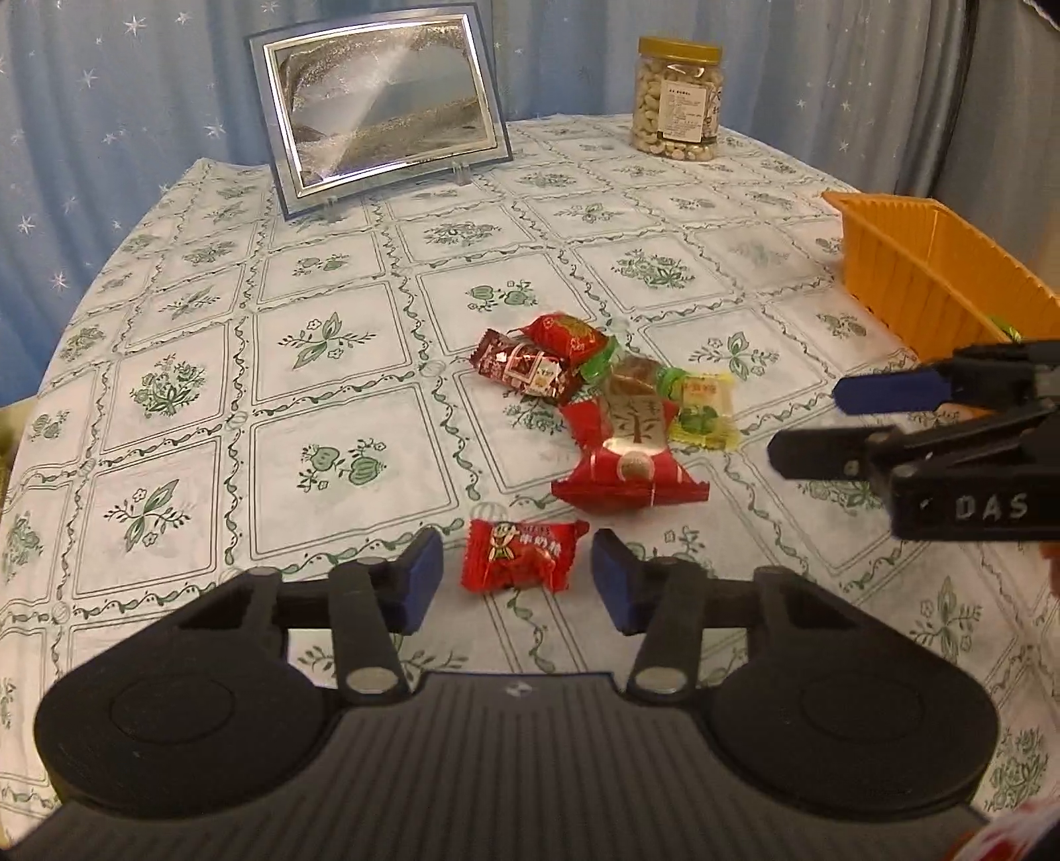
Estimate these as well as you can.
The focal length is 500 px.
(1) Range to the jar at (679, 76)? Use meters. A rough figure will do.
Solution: roughly 0.40 m
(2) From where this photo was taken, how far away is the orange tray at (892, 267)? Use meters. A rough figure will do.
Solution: roughly 0.23 m
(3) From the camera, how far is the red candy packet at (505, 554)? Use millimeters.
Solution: roughly 151 mm
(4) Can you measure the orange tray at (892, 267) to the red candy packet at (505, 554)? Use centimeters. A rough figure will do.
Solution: roughly 29 cm
